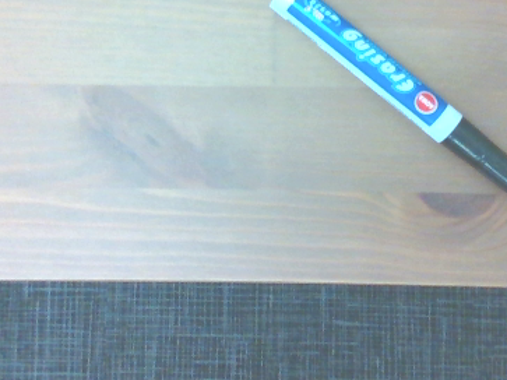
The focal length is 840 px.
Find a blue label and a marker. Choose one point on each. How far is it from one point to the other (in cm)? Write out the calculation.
Blue label: pixel (361, 52), depth: about 35.8 cm
Marker: pixel (298, 4), depth: about 35.9 cm
Gap across the image: about 3.3 cm
Depth gap = 35.9 - 35.8 = 0.1 cm
Total distance = sqrt(gap across the image^2 + depth gap^2) = sqrt(3.3^2 + 0.1^2) = 3.3 cm
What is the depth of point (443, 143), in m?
0.36
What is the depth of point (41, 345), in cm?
105.0
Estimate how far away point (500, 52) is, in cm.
37.3
